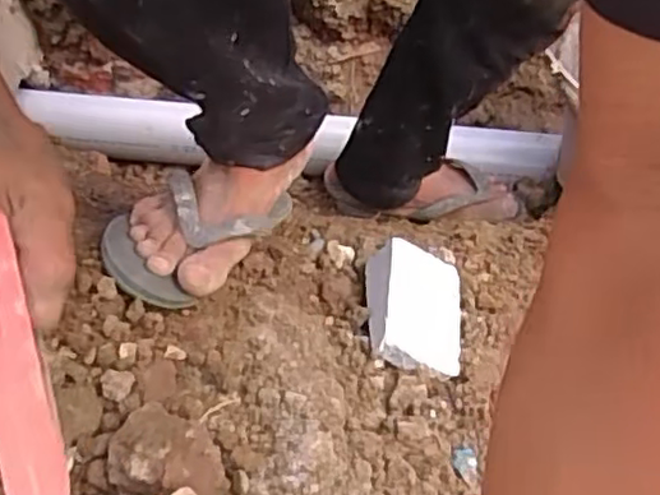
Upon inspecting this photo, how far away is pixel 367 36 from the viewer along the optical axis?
42.54 inches

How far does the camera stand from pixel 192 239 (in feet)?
1.884

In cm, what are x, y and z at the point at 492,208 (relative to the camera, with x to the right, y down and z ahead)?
(20.5, -4.9, 96.4)

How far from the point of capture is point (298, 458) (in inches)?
18.91

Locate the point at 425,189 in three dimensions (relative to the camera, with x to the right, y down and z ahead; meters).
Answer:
(0.123, -0.074, 0.971)

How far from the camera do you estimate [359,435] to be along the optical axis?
0.528 m

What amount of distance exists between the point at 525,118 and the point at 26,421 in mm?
948

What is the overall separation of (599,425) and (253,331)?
1.254 ft

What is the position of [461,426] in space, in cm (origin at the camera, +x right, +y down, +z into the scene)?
(9.8, 13.1, 57.5)

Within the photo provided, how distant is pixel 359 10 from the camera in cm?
106.9

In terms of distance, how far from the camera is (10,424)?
0.301 meters

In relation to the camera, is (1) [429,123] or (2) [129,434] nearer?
(2) [129,434]

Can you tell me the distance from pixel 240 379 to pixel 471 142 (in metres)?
0.657

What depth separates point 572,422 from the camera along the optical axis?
0.191 metres

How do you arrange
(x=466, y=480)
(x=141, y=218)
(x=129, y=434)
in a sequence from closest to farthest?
1. (x=129, y=434)
2. (x=466, y=480)
3. (x=141, y=218)

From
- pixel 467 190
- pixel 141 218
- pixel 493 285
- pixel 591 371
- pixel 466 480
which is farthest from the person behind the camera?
pixel 467 190

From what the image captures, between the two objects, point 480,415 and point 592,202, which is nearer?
point 592,202

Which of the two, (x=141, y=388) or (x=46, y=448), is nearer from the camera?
(x=46, y=448)

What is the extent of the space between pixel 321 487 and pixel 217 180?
260 millimetres

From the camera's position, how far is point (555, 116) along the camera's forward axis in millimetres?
1107

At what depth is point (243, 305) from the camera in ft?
1.871

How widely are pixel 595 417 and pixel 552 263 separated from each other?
1.65 inches

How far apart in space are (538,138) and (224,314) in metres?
0.627
